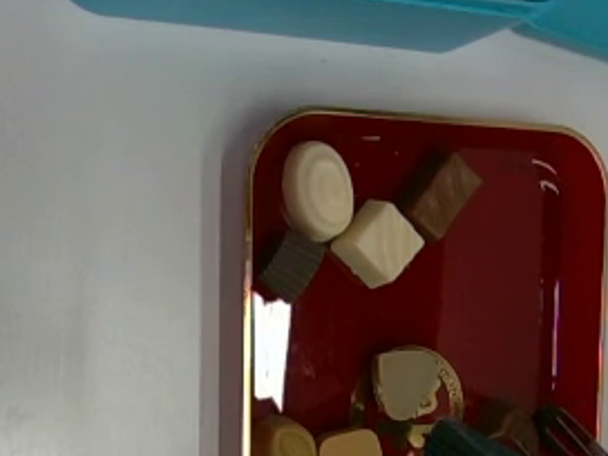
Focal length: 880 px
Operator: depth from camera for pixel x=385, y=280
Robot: 13.9 inches
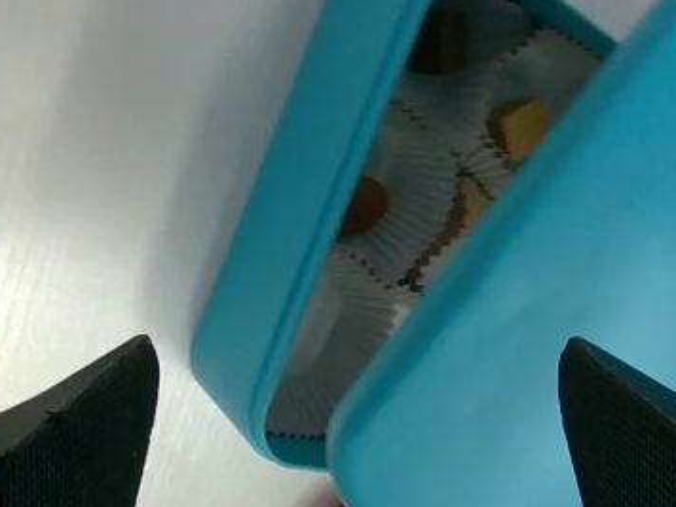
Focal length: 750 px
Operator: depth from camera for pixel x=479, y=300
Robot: 6.7 inches
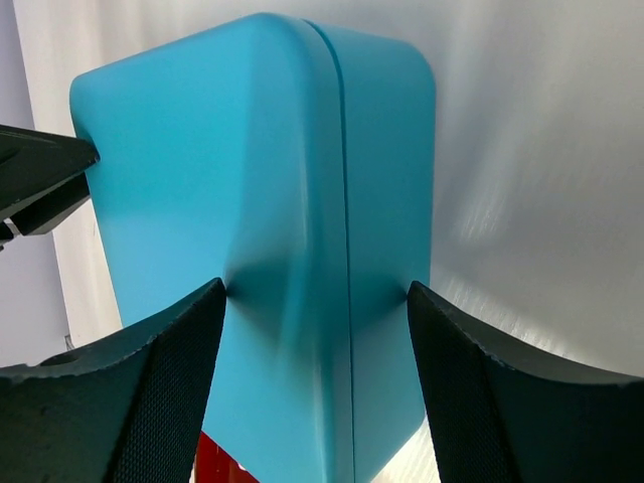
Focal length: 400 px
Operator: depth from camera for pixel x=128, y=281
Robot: 8.5 inches
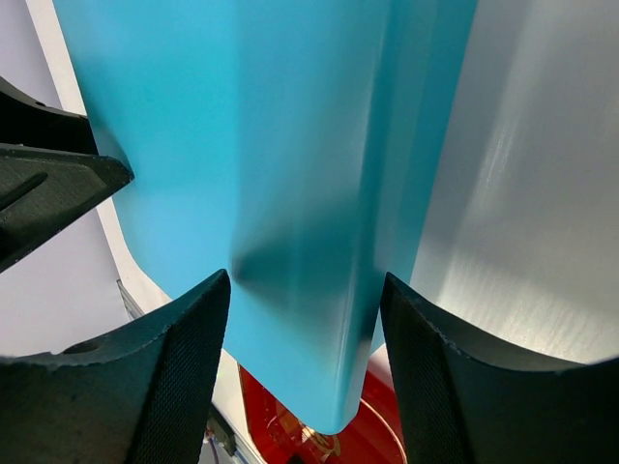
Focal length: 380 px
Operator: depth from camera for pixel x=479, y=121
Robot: 4.8 inches
